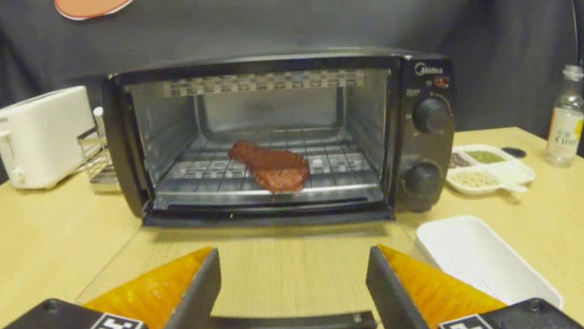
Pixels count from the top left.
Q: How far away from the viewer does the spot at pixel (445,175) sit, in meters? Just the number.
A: 0.295
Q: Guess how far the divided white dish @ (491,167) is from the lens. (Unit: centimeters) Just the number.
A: 39.1
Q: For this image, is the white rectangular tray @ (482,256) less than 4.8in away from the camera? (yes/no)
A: no
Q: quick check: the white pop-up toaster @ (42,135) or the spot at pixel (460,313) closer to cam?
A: spot at pixel (460,313)
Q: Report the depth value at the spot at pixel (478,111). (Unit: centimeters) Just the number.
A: 68.8
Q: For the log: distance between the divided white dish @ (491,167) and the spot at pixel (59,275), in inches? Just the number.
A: 22.4
